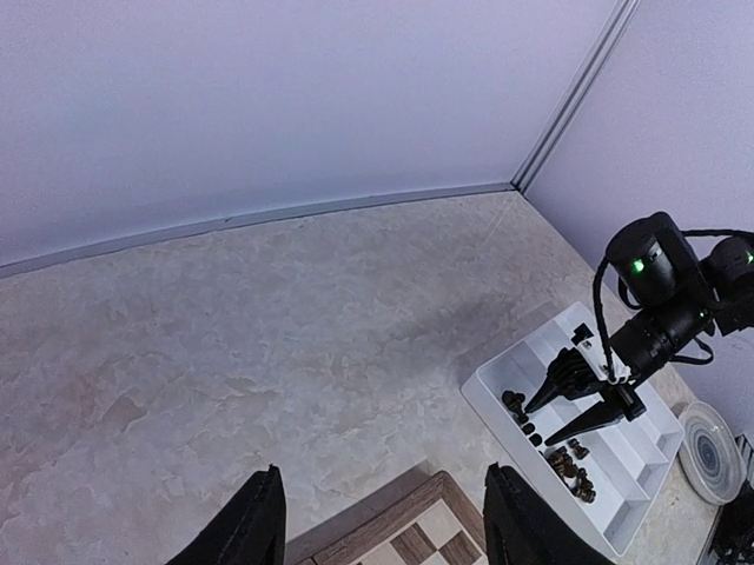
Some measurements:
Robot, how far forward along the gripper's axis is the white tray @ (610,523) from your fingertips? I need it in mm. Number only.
148
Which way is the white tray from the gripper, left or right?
right
